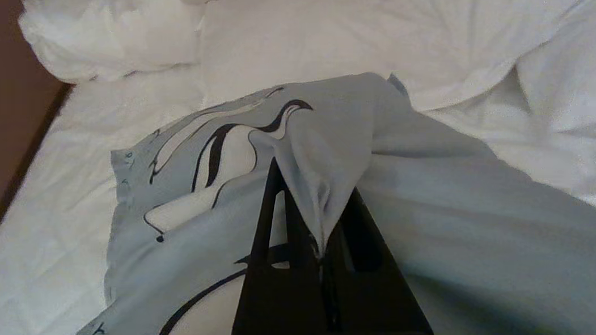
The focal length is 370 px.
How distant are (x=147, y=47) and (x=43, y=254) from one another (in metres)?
0.502

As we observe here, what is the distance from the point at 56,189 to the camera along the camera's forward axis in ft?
2.587

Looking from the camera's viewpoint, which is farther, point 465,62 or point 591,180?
point 465,62

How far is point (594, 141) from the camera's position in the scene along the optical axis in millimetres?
636

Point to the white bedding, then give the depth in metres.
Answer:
(60, 207), 0.750 metres

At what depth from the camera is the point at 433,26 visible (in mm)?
683

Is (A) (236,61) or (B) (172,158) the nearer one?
(B) (172,158)

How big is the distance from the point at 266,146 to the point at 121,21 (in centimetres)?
84.1

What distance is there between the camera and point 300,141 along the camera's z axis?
0.135 m

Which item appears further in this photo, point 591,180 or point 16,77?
point 16,77

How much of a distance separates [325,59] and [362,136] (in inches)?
22.63

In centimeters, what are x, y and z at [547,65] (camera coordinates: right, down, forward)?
(41.7, -17.1, 63.3)

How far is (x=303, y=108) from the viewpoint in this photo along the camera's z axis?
0.538 ft

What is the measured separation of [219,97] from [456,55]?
453mm

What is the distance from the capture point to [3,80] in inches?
63.67

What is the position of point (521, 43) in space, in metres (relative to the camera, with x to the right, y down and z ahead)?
(0.391, -0.217, 0.662)

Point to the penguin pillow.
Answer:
[456,225]

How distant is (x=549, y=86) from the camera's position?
0.619 meters

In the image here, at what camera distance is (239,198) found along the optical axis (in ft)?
0.483
